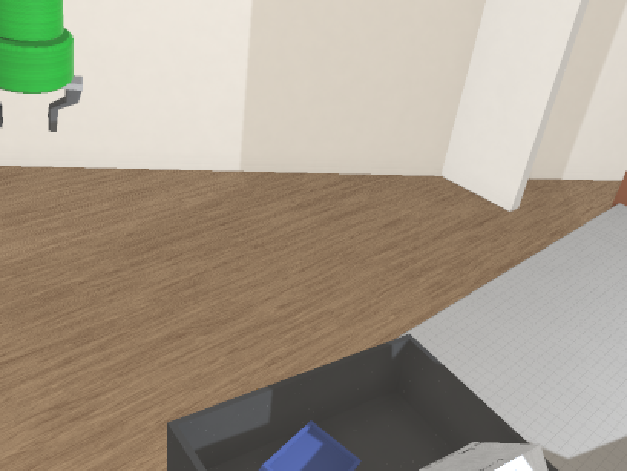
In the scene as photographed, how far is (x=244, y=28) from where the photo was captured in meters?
2.830

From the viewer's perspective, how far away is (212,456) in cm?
58.7

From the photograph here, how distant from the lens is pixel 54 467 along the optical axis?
5.467 feet

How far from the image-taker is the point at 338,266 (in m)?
2.594

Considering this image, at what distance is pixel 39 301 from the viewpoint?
2197 mm

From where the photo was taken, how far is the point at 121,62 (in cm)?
279.7

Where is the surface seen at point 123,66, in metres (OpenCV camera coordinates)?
(-0.758, -0.671, 2.808)

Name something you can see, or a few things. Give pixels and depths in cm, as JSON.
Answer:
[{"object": "tray", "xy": [308, 470], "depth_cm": 54.7}]

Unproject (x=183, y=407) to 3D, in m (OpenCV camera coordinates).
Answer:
(-0.363, 0.480, 1.882)

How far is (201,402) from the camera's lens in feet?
6.249

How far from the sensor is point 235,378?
2005 millimetres
